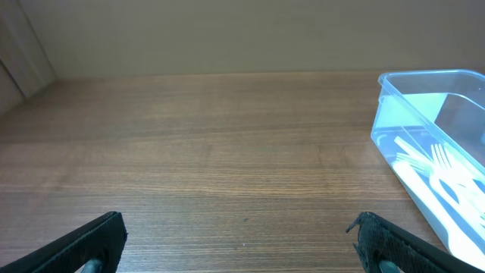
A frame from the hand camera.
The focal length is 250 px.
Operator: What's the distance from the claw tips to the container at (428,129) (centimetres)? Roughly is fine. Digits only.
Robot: 25
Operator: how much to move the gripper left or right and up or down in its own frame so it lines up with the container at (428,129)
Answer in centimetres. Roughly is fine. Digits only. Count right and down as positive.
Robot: [19, 3]
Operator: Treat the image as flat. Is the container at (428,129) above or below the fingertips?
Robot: above
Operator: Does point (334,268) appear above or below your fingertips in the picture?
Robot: below
